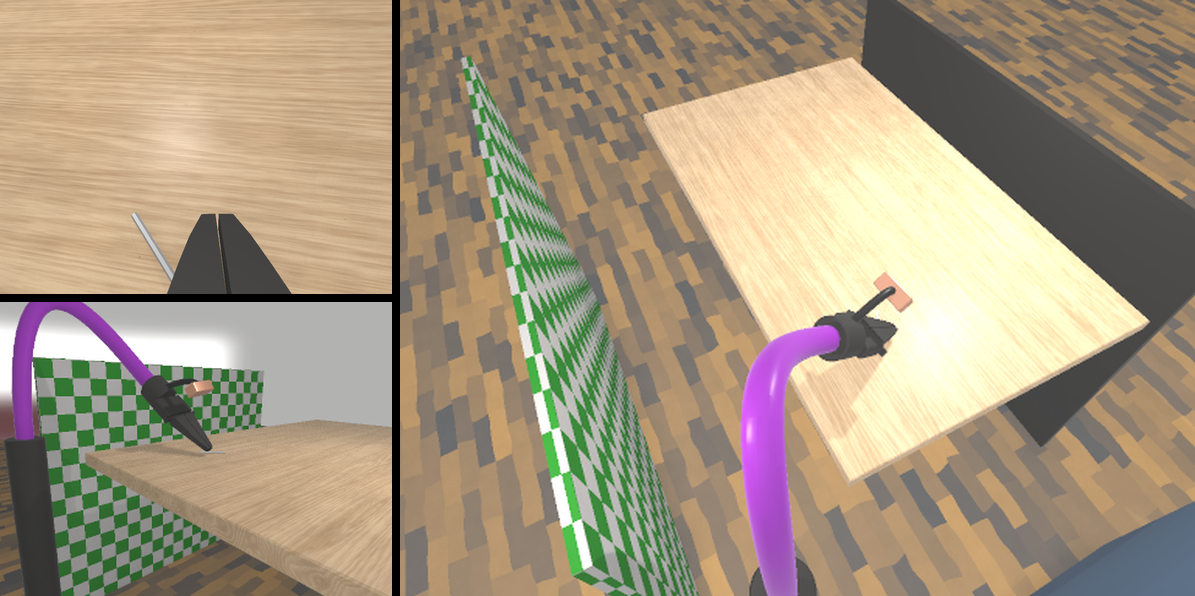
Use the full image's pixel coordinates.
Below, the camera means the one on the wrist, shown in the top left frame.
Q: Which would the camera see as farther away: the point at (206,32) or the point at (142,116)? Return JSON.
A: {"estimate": "point at (206,32)"}
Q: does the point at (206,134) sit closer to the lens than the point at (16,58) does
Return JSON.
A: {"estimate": true}
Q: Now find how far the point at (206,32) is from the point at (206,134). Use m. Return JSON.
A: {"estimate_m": 0.117}
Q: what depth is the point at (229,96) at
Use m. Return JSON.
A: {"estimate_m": 0.174}
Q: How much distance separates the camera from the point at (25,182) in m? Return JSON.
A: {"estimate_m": 0.155}
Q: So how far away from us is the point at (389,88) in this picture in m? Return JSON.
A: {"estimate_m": 0.162}
